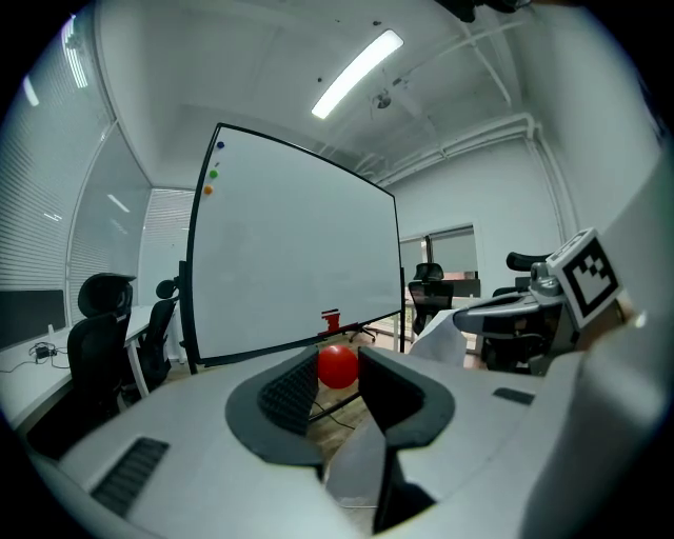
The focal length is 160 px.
1. Give me the range from the camera to the spot at [302, 130]. (Unit: feet) Number only.
7
2. Estimate the camera's range to the spot at [389, 159]. (Unit: feet) Number only.
8
3. Is the spot at [285, 298] at a shallower depth than the red ball at pixel [337, 365]?
no
